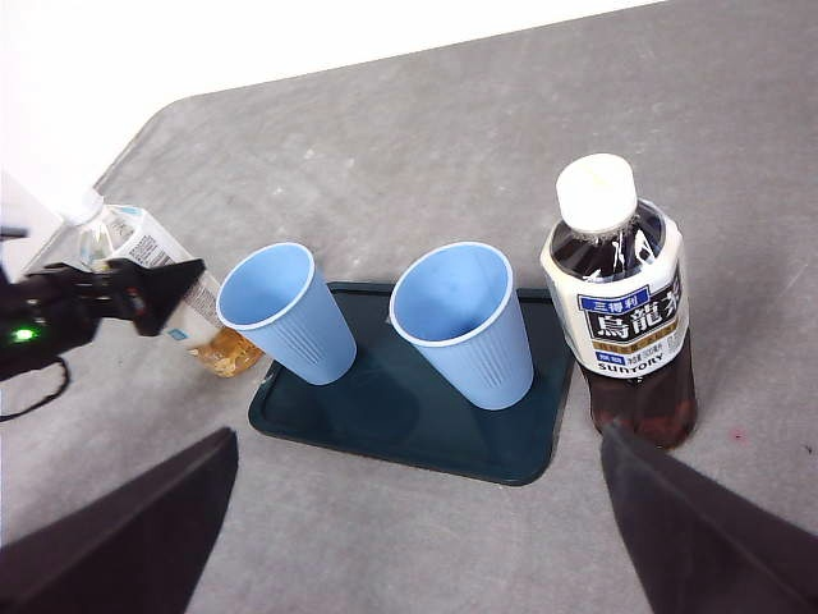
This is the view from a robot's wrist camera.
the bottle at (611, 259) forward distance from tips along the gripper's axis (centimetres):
13.1
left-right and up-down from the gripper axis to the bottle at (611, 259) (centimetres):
right by 8.1, up by 0.2
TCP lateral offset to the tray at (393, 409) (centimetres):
left by 2.1
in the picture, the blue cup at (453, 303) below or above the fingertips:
above
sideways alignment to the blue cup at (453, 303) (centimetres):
right by 2.4
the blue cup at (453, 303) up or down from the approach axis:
down
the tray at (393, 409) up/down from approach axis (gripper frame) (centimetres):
down by 16.8
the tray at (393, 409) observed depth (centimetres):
45.1
